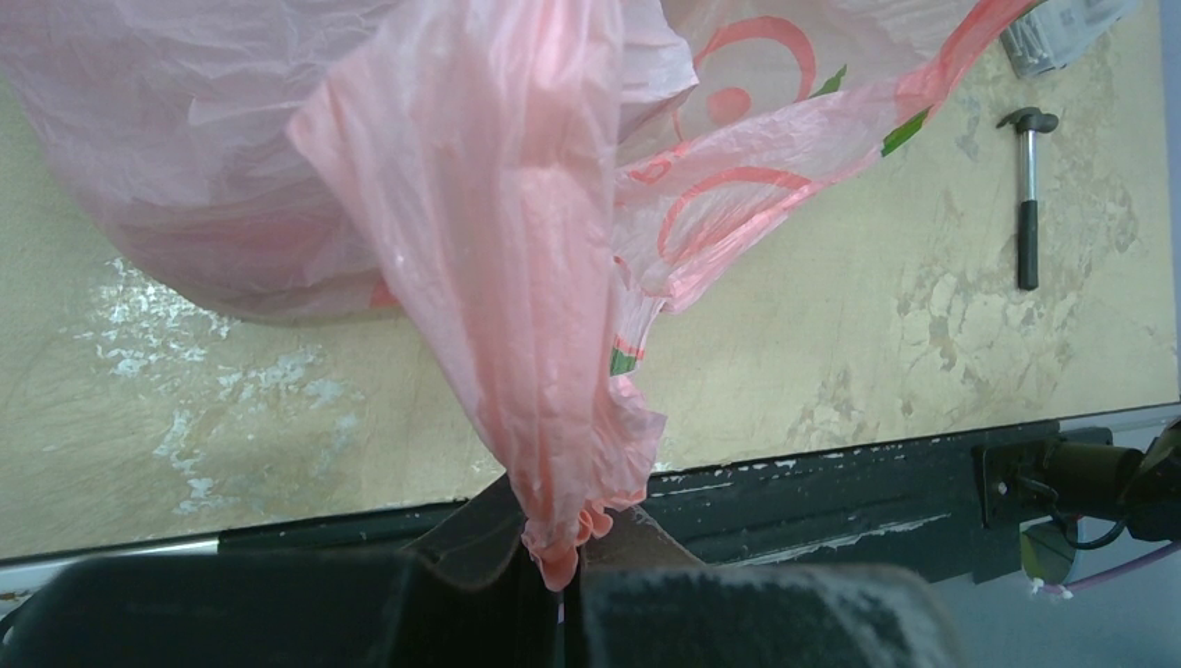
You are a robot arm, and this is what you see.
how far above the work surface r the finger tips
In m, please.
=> 0.19
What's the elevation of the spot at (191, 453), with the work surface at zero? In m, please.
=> 0.00
